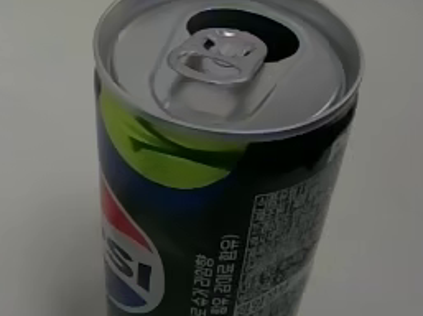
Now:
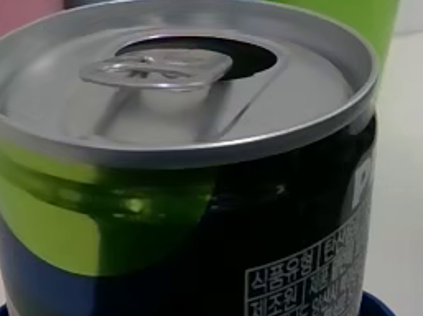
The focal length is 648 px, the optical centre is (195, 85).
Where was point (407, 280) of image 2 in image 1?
out of view
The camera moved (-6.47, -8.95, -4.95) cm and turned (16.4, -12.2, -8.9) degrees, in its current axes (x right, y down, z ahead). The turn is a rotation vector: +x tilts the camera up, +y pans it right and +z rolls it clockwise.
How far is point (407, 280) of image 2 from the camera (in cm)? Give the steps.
Same point in image 1: out of view, so can't triangulate
Depth ≈ 41.4 cm
